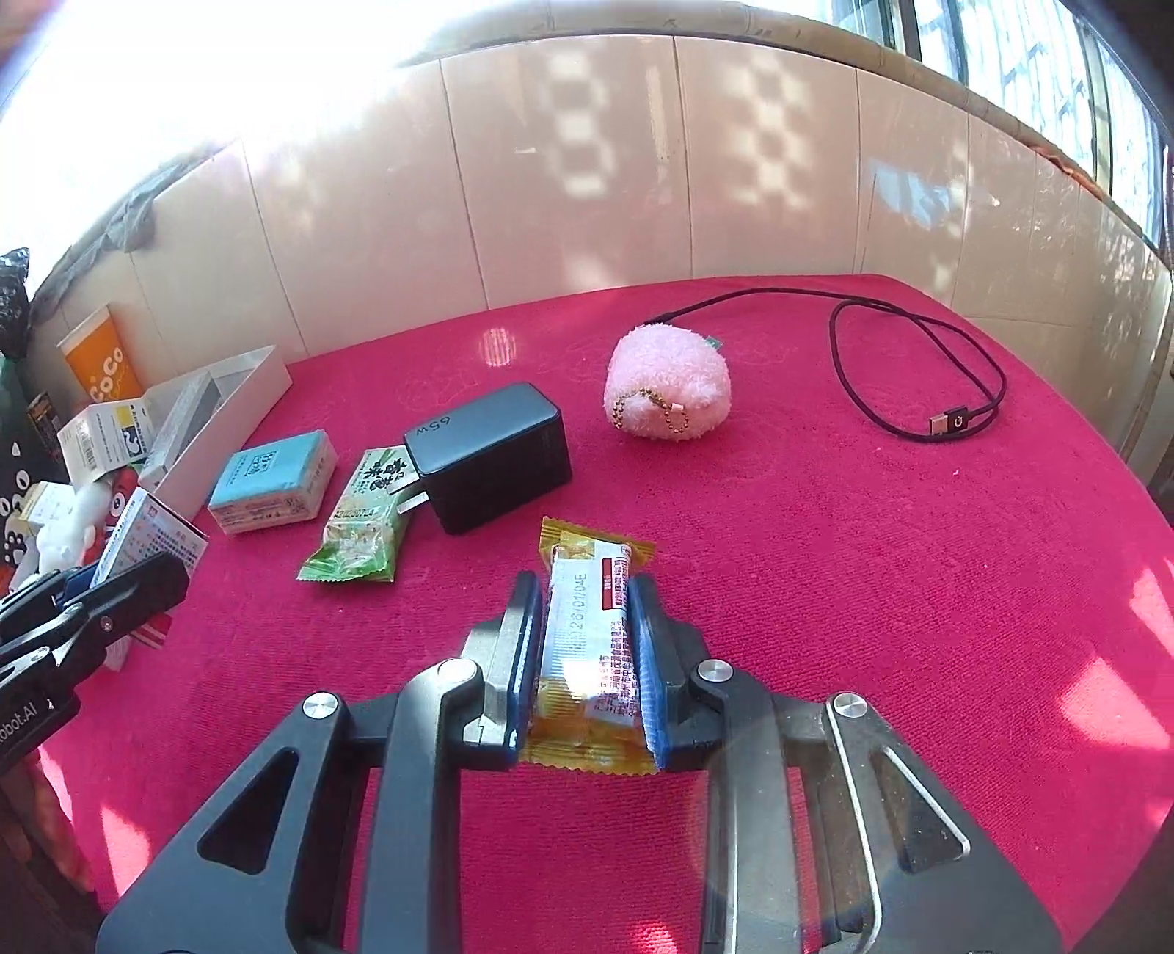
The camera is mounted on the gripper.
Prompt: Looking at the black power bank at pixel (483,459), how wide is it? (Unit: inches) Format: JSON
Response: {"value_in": 2.5}

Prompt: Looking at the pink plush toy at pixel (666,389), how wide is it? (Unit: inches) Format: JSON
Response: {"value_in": 2.3}

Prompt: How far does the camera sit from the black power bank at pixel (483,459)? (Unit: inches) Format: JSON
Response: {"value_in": 7.1}

